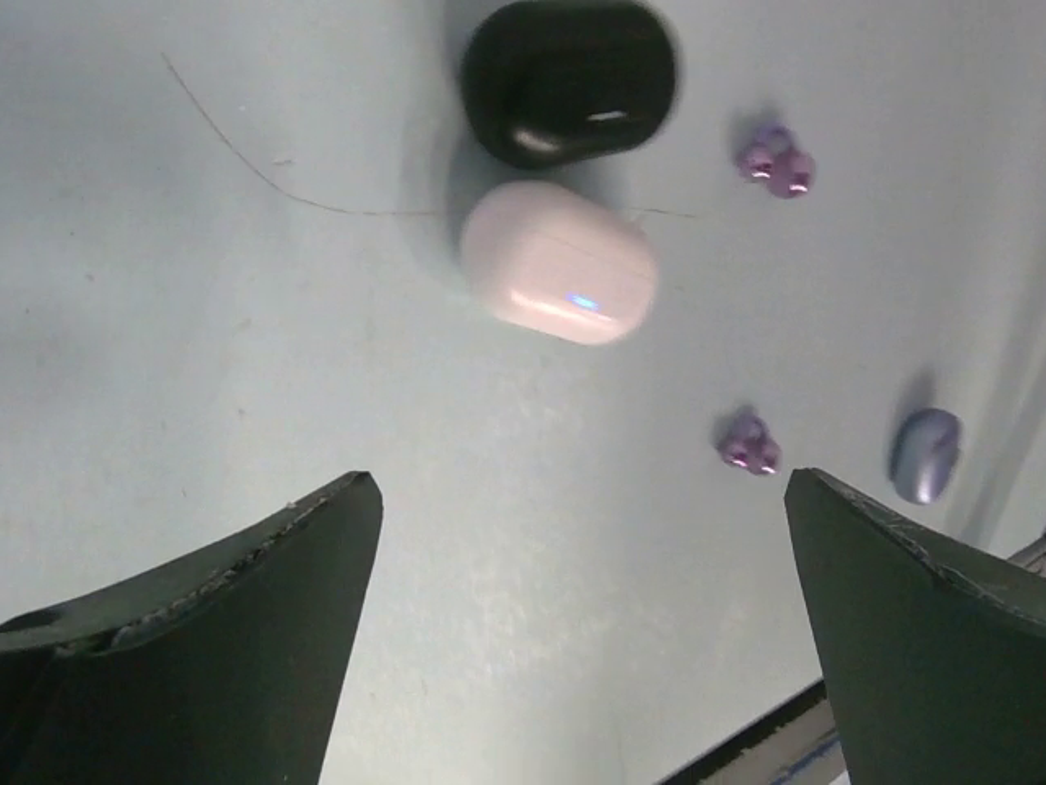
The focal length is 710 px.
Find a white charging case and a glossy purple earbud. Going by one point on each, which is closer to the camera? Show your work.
White charging case: pixel (558, 260), depth ~ 18.5 cm
Glossy purple earbud: pixel (775, 164), depth ~ 25.7 cm
Comparison: 18.5 < 25.7
Closer: white charging case
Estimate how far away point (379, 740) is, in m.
0.241
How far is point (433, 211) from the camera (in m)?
0.185
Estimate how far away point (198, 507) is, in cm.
17.3
